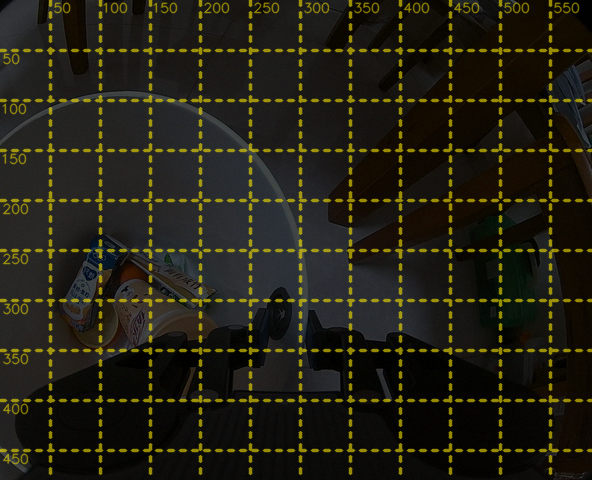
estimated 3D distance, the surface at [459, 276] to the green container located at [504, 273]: 5.5 inches.
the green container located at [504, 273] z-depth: 22.4 inches.
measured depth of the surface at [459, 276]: 23.7 inches.
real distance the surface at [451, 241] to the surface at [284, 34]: 30.4 inches.
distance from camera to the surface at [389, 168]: 13.7 inches.
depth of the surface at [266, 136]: 18.8 inches.
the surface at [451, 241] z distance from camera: 24.6 inches.
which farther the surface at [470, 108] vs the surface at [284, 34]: The surface at [284, 34].
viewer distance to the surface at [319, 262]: 17.4 inches.
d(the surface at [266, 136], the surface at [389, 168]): 9.8 inches.
